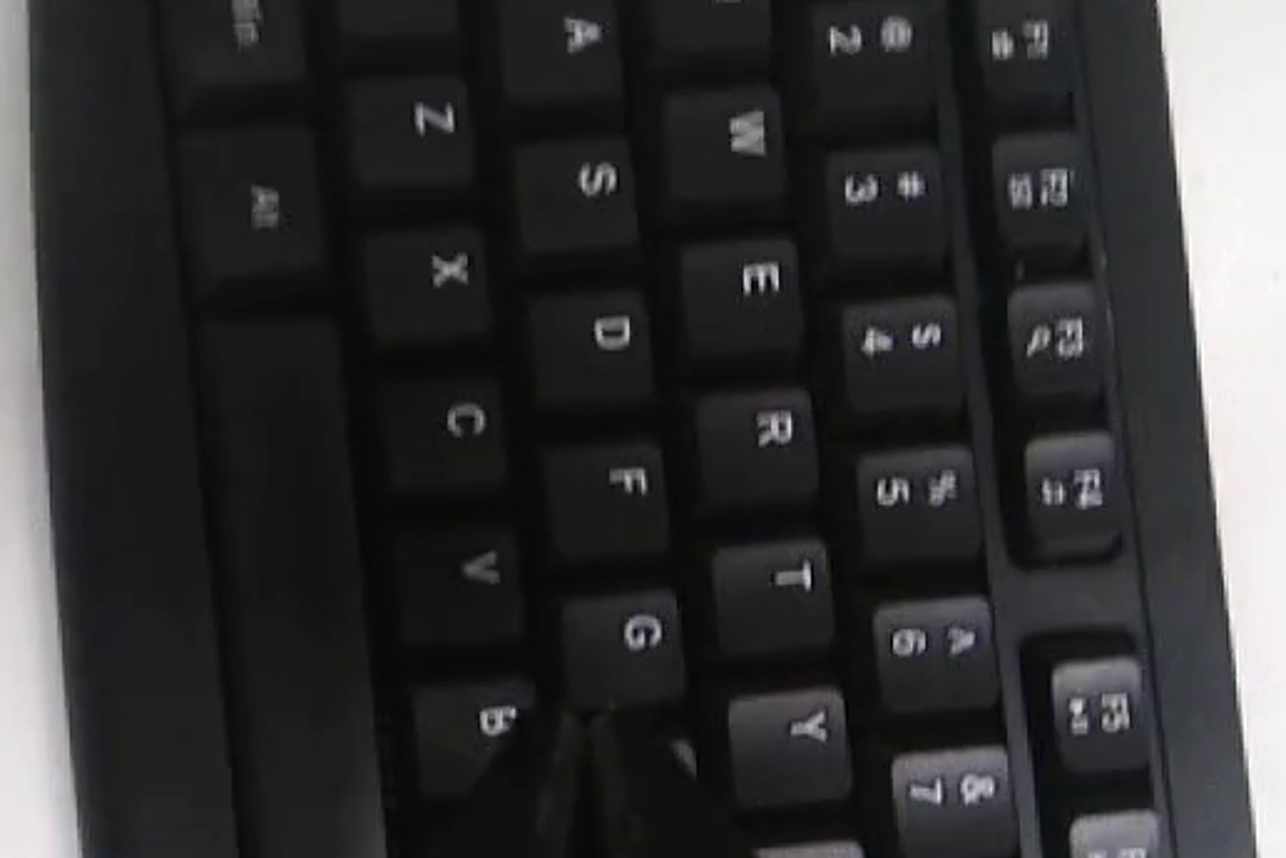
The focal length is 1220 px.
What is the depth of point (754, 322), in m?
0.15
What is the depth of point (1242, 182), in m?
0.18
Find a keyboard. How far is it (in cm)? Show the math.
Position in the image: (695, 346)
Endpoints: (58, 569), (1217, 569)
Size in the image = 1217 − 58 = 1159 px
Actual size ≈ 14.4 cm
Distance = focal length × actual size / size in the image = 1220 × 14.4 / 1159 = 15.2 cm
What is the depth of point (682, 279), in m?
0.15
